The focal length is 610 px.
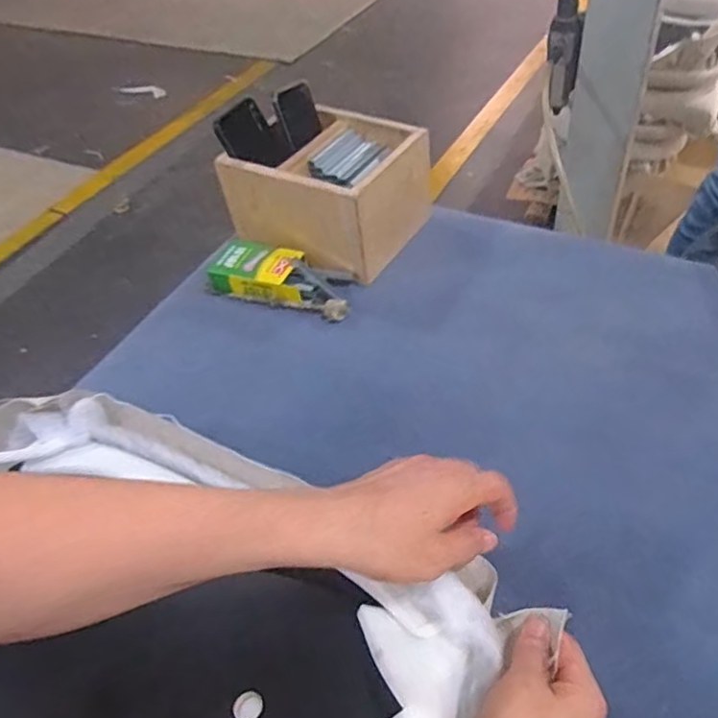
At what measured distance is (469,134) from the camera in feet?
9.008

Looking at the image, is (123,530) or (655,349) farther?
(655,349)

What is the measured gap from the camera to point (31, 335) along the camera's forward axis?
83.57 inches

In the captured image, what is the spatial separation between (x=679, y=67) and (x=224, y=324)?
163.2 cm

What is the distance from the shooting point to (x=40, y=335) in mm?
2127

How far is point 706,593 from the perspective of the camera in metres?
0.483

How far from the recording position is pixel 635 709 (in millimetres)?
427

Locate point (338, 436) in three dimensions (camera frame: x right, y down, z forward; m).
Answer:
(-0.018, 0.090, 0.684)

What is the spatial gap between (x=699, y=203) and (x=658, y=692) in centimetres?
87.7

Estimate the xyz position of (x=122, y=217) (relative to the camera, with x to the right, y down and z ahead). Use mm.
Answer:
(-867, -513, 2476)

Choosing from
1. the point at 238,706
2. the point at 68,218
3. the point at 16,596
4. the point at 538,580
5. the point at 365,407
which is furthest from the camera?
the point at 68,218

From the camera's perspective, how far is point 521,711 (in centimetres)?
34.9

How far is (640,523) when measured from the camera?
544mm

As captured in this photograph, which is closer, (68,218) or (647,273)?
(647,273)

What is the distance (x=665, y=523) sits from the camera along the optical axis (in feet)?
1.771

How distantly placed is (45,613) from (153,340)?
50.0cm

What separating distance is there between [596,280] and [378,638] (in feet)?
1.940

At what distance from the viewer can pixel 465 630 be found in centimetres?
42.2

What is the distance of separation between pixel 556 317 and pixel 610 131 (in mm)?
753

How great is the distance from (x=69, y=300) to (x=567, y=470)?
6.726 ft

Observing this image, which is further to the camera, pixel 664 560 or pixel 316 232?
pixel 316 232

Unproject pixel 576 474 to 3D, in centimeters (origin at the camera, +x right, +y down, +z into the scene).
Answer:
(22.4, 12.0, 59.2)

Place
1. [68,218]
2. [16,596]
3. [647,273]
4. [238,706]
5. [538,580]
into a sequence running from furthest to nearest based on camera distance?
[68,218] > [647,273] > [538,580] > [238,706] > [16,596]
